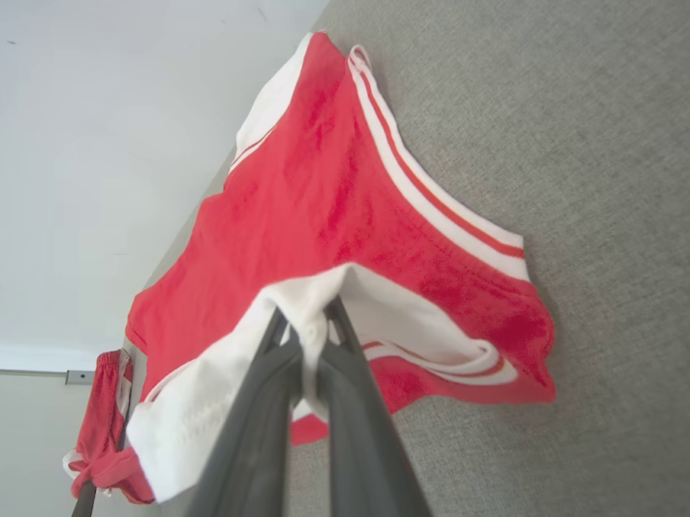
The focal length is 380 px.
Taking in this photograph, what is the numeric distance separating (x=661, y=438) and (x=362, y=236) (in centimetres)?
12.5

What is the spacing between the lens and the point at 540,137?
135 mm

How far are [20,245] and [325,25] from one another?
0.709 m

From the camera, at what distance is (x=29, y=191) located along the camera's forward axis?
1.810 ft

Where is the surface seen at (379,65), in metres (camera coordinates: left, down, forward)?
(-0.019, -0.105, 0.203)

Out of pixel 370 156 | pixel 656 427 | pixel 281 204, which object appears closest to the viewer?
pixel 656 427

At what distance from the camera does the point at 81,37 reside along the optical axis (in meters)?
0.395

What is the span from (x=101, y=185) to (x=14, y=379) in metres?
0.786

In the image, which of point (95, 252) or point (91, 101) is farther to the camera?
point (95, 252)

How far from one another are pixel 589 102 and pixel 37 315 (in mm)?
1092

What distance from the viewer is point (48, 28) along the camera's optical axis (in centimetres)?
37.8

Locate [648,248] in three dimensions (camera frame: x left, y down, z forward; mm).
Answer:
(-85, -3, 108)

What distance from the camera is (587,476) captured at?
108mm

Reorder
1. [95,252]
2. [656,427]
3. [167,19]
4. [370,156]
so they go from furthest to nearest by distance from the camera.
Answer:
[95,252] > [167,19] > [370,156] > [656,427]

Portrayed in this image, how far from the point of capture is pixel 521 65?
14.5cm

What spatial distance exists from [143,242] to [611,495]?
0.766 meters

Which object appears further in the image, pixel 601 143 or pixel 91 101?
pixel 91 101

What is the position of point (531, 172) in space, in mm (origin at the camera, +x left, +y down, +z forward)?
(-65, -30, 134)

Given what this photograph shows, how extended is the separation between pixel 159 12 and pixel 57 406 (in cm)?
108.8

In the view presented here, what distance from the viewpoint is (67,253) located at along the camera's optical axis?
2.249 ft

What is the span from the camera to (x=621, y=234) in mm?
113

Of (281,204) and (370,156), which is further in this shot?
(281,204)

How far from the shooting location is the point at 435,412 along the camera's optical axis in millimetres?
142
